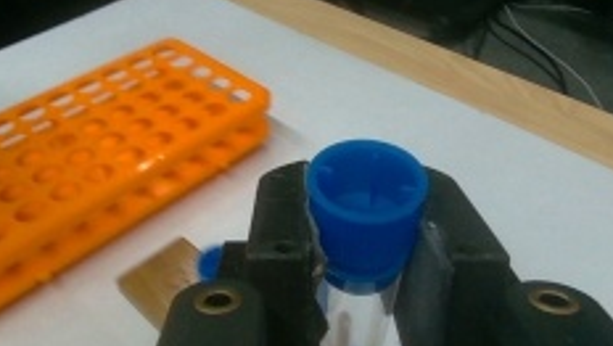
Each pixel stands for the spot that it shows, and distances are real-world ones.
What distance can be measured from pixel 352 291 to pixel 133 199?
0.299 meters

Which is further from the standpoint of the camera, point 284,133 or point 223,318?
point 284,133

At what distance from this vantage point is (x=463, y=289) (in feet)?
0.234

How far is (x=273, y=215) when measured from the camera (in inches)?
3.05

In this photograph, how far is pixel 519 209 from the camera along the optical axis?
384 mm

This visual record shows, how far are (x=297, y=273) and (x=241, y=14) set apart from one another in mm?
560

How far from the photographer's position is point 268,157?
1.403 feet

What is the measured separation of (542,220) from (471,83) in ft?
0.636

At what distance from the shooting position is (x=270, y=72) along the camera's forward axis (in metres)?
0.514

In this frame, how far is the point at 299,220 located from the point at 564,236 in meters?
0.335

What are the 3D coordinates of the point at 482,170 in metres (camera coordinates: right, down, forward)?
(0.126, -0.002, 0.414)

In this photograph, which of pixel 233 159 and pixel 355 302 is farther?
pixel 233 159

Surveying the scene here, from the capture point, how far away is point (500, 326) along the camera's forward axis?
0.227 ft

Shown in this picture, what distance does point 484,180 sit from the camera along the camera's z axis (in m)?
0.406

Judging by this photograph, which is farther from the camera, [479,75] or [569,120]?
[479,75]

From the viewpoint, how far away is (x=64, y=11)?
51.91 inches

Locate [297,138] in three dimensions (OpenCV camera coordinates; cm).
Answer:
(-0.7, -2.6, 44.5)
